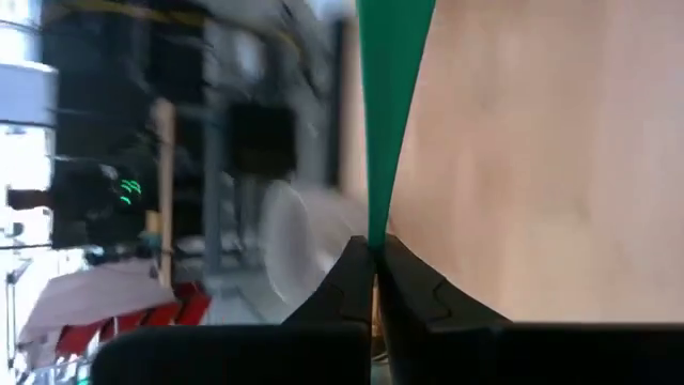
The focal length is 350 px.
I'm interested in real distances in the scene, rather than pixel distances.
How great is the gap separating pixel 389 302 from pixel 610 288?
0.513 ft

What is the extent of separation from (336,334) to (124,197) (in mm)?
2887

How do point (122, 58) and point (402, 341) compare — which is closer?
point (402, 341)

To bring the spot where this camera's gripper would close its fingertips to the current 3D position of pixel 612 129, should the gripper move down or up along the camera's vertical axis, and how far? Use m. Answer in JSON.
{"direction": "up", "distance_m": 0.052}

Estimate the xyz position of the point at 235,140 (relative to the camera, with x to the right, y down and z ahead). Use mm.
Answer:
(-712, -363, 2259)

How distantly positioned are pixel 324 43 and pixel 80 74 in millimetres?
2613

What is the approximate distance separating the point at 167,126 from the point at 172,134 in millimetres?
62

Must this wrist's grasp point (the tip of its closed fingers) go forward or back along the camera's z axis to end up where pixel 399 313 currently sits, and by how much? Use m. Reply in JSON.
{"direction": "back", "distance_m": 0.035}

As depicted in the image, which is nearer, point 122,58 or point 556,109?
point 556,109

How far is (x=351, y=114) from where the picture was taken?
37.0 cm

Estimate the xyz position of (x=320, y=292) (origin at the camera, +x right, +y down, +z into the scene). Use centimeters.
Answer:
(-0.5, 1.9, 6.9)

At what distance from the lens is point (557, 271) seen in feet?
0.641

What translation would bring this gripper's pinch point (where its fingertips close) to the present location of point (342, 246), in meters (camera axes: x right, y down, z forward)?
(-0.012, 0.021, 0.165)

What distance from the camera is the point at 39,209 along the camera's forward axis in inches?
93.78

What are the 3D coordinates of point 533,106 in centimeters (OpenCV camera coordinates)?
(11.3, -5.4, 20.6)

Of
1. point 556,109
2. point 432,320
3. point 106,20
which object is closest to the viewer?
point 432,320

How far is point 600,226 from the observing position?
0.178 m

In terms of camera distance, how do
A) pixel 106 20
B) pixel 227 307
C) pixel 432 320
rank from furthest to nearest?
pixel 227 307 > pixel 106 20 > pixel 432 320

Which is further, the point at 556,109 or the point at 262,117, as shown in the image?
the point at 262,117

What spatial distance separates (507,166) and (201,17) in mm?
2706

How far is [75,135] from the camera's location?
7.602 feet

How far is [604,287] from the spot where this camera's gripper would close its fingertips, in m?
0.143

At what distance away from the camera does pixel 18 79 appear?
2221 millimetres

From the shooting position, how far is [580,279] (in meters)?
0.185

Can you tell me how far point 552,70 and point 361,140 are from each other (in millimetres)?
189

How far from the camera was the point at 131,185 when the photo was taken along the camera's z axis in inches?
97.22

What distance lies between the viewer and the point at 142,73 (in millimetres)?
2346
